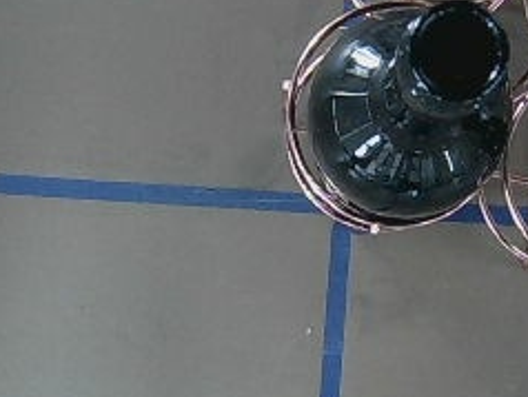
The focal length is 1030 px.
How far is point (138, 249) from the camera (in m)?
0.514
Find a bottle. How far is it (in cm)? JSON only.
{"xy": [409, 92], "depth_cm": 26.5}
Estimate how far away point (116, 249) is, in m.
0.514
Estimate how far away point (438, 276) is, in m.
0.518
